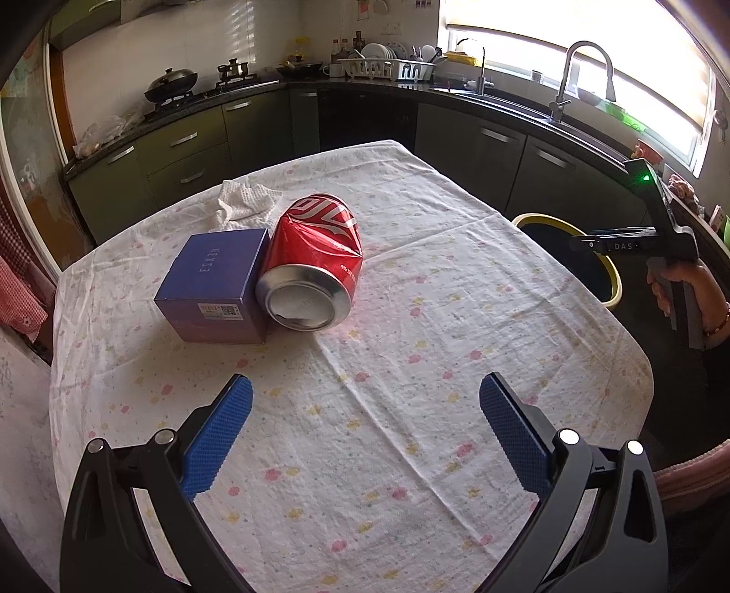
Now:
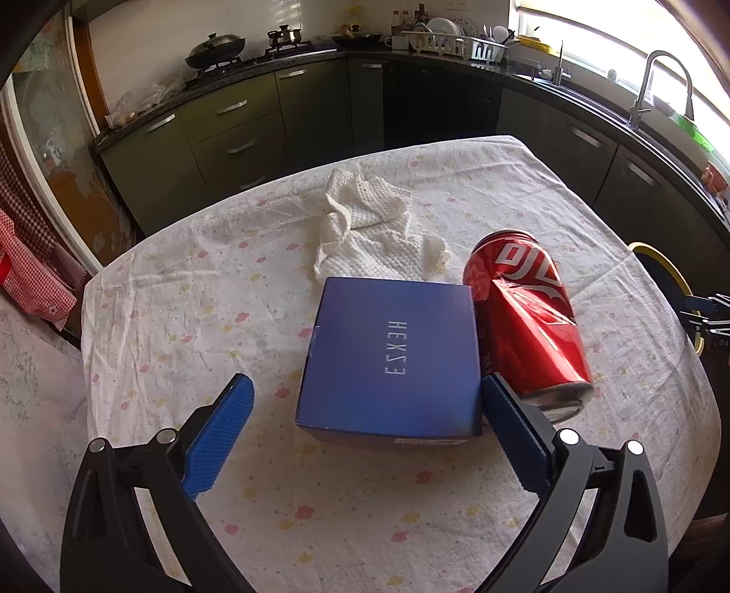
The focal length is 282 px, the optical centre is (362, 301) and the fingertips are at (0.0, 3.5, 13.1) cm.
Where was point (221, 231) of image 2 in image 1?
[152, 230]
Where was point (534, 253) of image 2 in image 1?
[325, 204]
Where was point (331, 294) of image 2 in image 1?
[188, 242]
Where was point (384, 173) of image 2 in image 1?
[265, 181]
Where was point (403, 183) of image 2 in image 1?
[279, 186]
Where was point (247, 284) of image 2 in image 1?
[163, 261]
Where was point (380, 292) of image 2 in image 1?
[214, 237]
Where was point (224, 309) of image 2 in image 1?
[147, 276]
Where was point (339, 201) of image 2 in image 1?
[228, 203]
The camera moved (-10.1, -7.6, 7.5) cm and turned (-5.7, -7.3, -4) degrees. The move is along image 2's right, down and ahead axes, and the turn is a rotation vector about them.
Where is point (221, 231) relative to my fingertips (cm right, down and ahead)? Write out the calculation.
Match in image 1: (152, 230)
Lens distortion: too large to triangulate
Depth by eye: about 23.2 cm
Right of the camera: about -13.1 cm
Down from the camera: about -6.5 cm
Offset = (right, down, depth) - fingertips = (-13.1, -6.5, 23.2) - (0.0, 3.5, 13.1) = (-13.1, -10.0, 10.1) cm
Is that point where the fingertips would close? no
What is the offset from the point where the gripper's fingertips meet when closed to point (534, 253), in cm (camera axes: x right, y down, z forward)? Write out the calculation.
Match in image 1: (325, 204)
Lens distortion: too large to triangulate
Depth by eye: about 14.2 cm
Right of the camera: about 10.2 cm
Down from the camera: about -2.8 cm
Offset = (right, down, depth) - fingertips = (10.2, -2.8, 14.2) - (0.0, 3.5, 13.1) = (10.2, -6.3, 1.1) cm
Is that point where the fingertips would close? no
